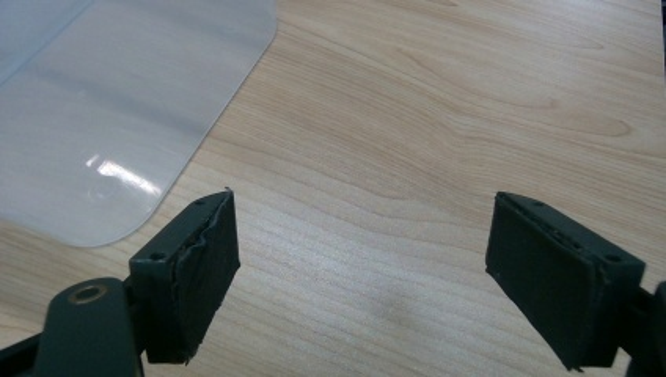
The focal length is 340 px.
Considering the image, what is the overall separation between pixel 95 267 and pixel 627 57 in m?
0.320

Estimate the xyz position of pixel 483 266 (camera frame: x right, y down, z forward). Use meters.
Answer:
(0.068, 0.035, 0.153)

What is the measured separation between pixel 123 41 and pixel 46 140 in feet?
0.234

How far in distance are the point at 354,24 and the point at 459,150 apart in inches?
4.16

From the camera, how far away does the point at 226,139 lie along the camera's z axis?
0.173m

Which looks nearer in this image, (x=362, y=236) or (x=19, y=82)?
(x=362, y=236)

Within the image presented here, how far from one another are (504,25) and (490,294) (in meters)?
0.177

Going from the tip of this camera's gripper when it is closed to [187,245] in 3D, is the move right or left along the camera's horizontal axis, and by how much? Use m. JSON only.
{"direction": "left", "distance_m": 0.038}

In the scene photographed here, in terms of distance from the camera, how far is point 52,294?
137mm

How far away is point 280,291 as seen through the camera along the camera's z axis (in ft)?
0.470

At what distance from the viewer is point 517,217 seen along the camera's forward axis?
82 mm

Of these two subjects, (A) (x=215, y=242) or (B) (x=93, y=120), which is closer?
(A) (x=215, y=242)

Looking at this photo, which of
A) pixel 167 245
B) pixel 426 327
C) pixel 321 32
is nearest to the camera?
pixel 167 245

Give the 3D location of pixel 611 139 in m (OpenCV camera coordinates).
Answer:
(0.156, -0.028, 0.188)

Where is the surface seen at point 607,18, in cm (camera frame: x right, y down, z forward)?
(18.9, -11.7, 23.2)

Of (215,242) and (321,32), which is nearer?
(215,242)

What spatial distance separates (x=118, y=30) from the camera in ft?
0.653

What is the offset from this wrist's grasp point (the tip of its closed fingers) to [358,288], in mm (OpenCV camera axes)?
(3, 34, 33)

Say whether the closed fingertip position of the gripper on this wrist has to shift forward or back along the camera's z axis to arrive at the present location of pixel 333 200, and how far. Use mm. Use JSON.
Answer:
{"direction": "forward", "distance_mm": 50}

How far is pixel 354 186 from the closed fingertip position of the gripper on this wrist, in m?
0.055

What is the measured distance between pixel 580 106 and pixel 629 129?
0.028 metres

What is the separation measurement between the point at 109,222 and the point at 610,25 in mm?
323

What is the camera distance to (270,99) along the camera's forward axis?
0.608ft

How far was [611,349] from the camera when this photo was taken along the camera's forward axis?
65 mm

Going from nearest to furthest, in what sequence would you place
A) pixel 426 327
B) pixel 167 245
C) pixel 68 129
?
pixel 167 245, pixel 426 327, pixel 68 129

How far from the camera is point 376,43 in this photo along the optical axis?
209 millimetres

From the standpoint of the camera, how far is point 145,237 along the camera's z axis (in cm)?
14.9
